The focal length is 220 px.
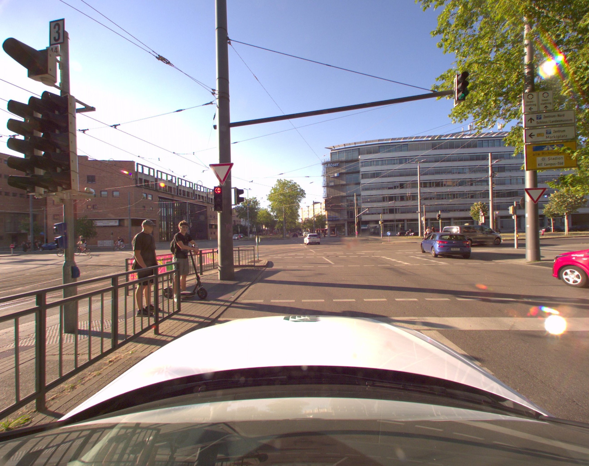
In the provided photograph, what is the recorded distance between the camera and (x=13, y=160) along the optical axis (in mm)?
3096

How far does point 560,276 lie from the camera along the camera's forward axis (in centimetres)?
629

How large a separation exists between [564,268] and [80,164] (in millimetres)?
11305

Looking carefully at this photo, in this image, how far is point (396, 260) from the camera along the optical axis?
1181cm

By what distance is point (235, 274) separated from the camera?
814cm

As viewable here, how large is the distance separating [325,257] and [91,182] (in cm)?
6492

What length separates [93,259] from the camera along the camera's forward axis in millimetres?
17391

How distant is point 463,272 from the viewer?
26.6 ft

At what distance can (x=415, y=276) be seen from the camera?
7358 millimetres

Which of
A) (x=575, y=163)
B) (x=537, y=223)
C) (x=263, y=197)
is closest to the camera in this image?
(x=575, y=163)

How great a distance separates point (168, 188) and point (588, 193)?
78129 mm

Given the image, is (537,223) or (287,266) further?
(537,223)

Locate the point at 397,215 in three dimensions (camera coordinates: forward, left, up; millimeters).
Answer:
(58487, -26112, 4150)

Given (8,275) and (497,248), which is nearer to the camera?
(8,275)

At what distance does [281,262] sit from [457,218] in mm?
63778

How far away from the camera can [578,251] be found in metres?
5.92

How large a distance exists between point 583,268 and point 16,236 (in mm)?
89844

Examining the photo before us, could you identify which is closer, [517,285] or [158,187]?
[517,285]

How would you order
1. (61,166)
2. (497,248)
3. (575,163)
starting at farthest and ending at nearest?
(497,248), (575,163), (61,166)

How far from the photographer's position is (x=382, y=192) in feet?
194

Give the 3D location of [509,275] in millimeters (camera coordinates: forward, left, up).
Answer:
(7408, -7101, -1458)

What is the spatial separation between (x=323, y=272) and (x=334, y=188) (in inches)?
2275

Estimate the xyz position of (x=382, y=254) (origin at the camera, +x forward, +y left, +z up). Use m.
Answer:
(14.90, -5.65, -1.50)
